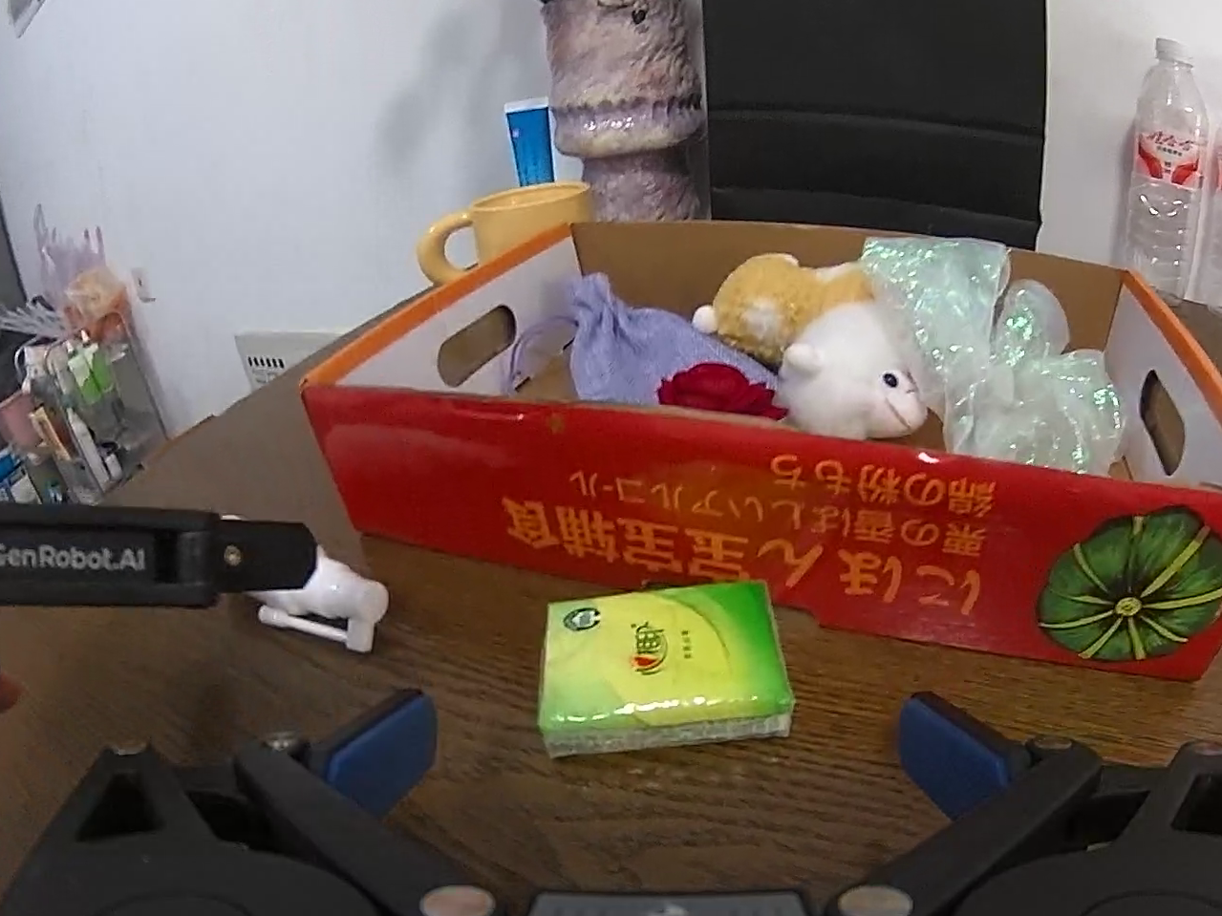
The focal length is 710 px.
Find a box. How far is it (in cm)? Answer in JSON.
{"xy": [1134, 570], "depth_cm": 16.3}
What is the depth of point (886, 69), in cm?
39.9
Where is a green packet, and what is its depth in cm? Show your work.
Location: (688, 665)
Opposite edges: (542, 679), (782, 656)
Apparent size = sqrt((782 - 542)^2 + (679 - 656)^2) = 241 px
Real size ≈ 6.5 cm
Depth = focal length * real size / apparent size = 710 * 6.5 / 241 = 19.1 cm
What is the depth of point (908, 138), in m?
0.422
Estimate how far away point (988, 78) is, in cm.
36.8
